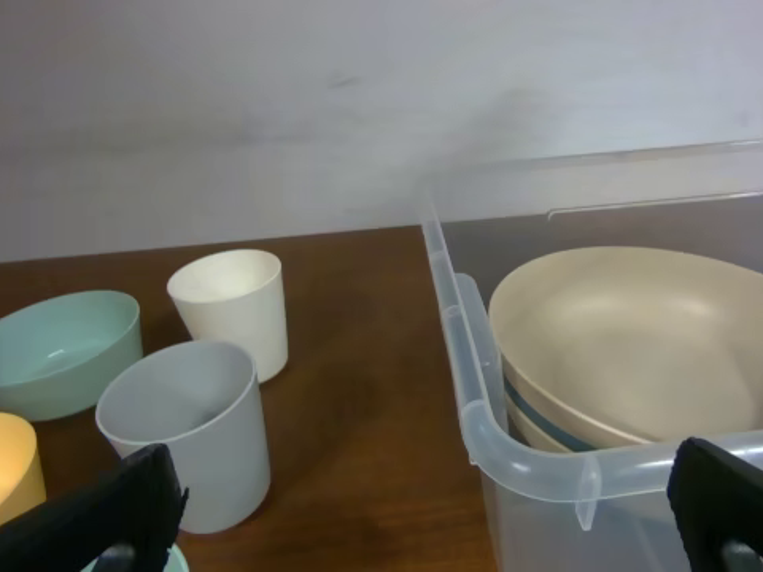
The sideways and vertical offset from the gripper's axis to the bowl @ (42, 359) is 31cm left and 16cm down.
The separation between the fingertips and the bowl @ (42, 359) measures 45cm.
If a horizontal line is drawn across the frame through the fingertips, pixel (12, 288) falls above it.
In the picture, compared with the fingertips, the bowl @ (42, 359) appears higher.
